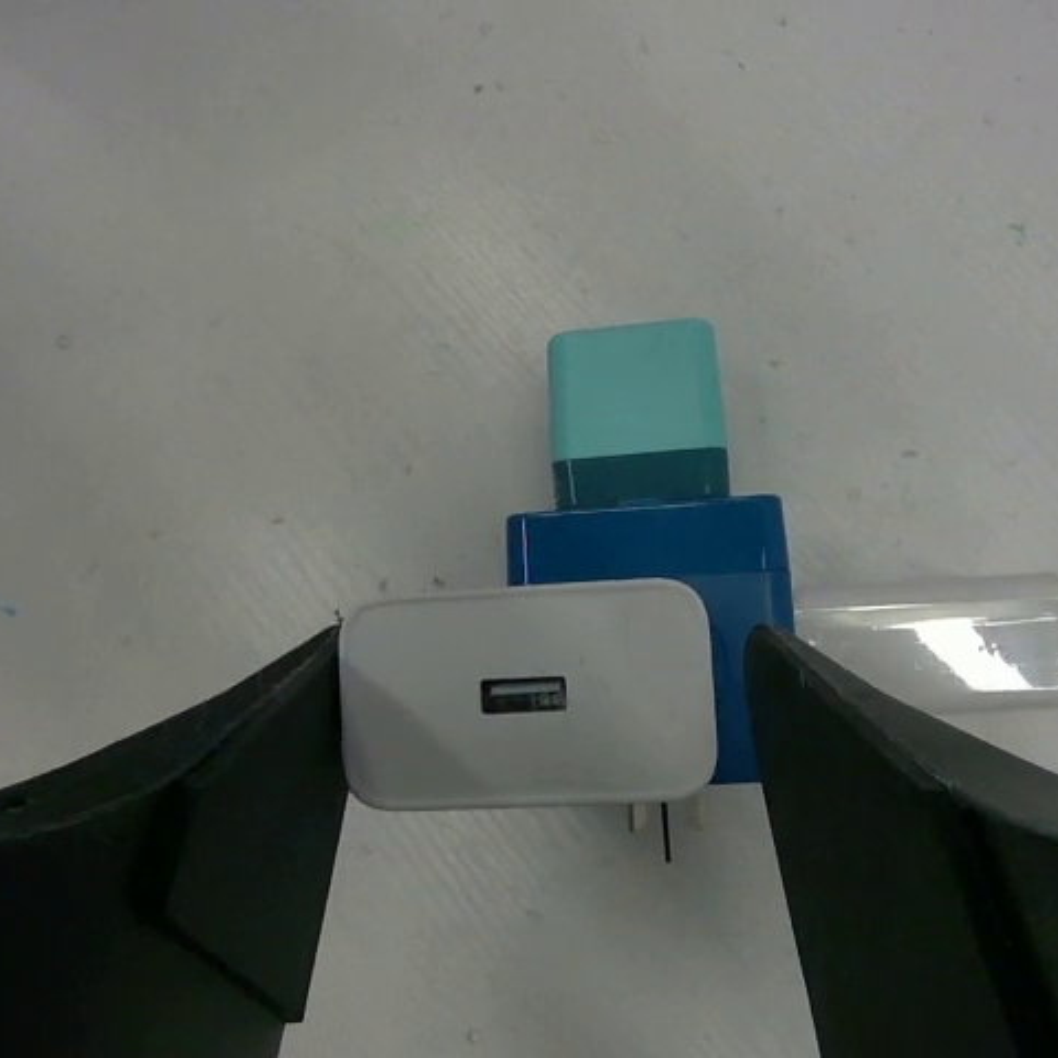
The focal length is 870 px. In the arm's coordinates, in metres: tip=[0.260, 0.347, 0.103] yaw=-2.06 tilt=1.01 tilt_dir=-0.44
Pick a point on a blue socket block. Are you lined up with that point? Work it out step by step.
Blue socket block: pixel (713, 545)
Where the gripper would land if lowered straight down: (553, 647)
Gap right in the picture ≈ 0.030 m
Gap up in the picture ≈ 0.022 m
Picture right, in the arm's axes = (cos(yaw), sin(yaw)) = (cos(-2.06), sin(-2.06)) = (-0.470, -0.883)
Picture up, in the arm's axes = (-sin(yaw), cos(yaw)) = (0.883, -0.470)
Move = gap right × picture right + gap up × picture up = 0.030 × (-0.470, -0.883) + 0.022 × (0.883, -0.470) = (0.005, -0.037) m
New position = tip + move = (0.260, 0.347) + (0.005, -0.037) = (0.265, 0.310) m
Length of the move = √(0.005² + (-0.037)²) = 0.037 m
Lined up (within 0.02 m)? 0.037 ≥ 0.02, so no
